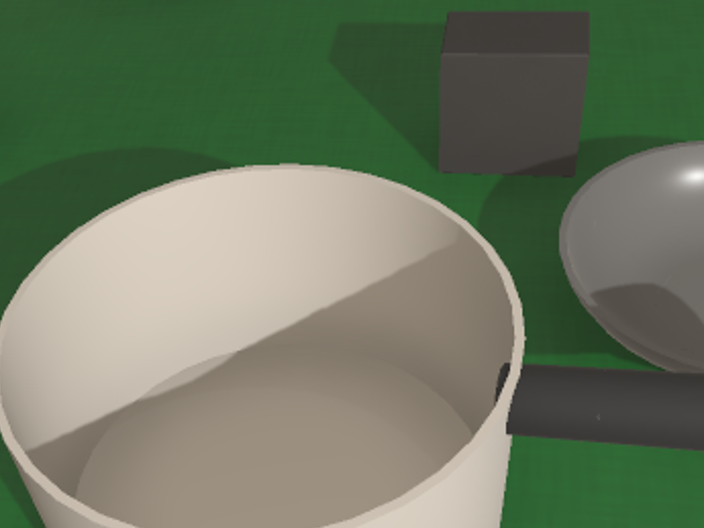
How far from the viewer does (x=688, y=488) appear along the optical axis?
405 millimetres

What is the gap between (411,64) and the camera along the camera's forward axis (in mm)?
631

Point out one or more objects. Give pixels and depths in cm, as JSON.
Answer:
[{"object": "box", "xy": [513, 92], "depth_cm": 51.7}, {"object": "pot", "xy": [341, 402], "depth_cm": 43.7}]

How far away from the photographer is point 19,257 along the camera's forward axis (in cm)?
52.2

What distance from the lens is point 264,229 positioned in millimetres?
423

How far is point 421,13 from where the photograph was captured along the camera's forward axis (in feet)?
2.208

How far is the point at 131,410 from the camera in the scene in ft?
1.438

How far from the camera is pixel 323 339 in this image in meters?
0.459
